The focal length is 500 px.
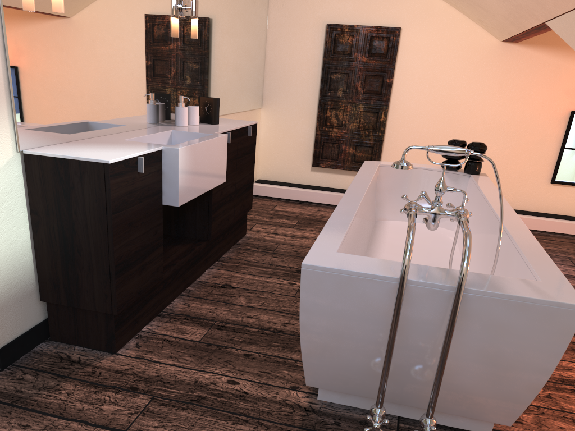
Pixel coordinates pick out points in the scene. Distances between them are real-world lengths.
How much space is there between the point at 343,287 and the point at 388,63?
3.44 meters

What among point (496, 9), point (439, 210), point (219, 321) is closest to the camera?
point (439, 210)

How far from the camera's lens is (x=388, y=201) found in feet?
11.1

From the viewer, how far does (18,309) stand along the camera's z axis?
2026mm

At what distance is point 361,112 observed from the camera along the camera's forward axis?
15.1 feet

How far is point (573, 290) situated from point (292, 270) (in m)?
1.90

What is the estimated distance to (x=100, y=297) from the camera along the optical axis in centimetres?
204

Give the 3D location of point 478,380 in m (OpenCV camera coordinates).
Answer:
(0.62, 0.47, 1.62)

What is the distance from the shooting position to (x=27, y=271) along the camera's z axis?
80.2 inches

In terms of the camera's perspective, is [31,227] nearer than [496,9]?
Yes

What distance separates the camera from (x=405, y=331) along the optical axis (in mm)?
1558

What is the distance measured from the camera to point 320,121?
4.72m

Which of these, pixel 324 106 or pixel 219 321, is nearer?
pixel 219 321

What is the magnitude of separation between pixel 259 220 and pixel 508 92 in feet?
7.99

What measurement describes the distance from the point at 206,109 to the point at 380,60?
2020 millimetres

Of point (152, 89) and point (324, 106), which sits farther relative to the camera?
point (324, 106)

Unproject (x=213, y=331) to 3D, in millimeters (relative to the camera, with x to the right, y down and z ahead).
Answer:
(-354, 463, 2387)

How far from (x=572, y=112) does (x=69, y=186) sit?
4.10 meters

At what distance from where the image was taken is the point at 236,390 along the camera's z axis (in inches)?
77.9

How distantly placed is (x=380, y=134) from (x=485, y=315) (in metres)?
3.40

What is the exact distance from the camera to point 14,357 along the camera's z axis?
204 centimetres

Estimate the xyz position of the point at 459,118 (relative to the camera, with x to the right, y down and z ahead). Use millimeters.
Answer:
(1548, -1051, 4477)

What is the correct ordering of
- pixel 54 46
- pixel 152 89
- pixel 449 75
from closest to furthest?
pixel 54 46 < pixel 152 89 < pixel 449 75
